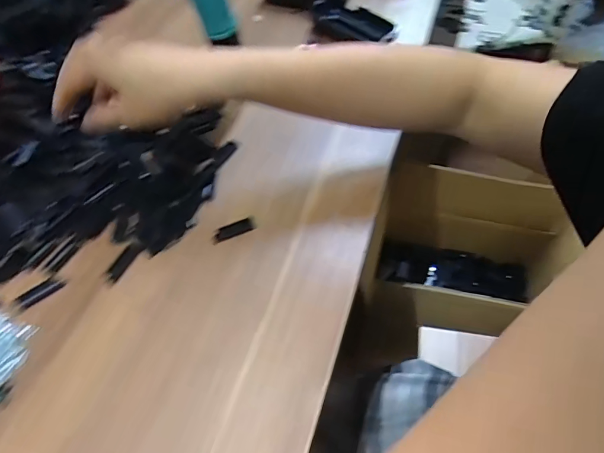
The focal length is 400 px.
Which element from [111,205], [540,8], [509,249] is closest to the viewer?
[111,205]

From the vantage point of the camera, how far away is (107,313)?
0.32 meters

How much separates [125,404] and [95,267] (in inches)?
4.37

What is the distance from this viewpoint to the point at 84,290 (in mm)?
326

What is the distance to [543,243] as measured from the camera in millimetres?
802

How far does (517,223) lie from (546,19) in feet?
2.00

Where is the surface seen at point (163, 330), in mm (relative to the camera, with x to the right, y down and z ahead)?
(-106, 80, 315)

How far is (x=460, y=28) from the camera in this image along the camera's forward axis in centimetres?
104.1

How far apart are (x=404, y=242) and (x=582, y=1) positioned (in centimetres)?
83.8

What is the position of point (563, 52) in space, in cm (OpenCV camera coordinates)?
(74.9, -49.6, 108.7)

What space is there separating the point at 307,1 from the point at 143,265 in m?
0.40

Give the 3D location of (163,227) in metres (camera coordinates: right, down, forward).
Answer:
(-0.118, 0.001, 0.350)

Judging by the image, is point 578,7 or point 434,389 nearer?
point 434,389

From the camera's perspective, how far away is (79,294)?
324 millimetres

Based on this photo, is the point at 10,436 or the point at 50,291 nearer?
the point at 10,436

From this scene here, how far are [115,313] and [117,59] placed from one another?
18.5 centimetres

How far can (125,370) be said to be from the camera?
302mm

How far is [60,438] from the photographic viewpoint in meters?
0.28

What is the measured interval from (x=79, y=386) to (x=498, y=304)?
1.775 ft

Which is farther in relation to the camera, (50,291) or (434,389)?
(434,389)

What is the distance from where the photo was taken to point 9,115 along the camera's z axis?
406 mm

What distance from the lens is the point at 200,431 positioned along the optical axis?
28.4 cm

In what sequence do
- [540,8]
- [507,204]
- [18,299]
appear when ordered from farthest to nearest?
[540,8] > [507,204] > [18,299]
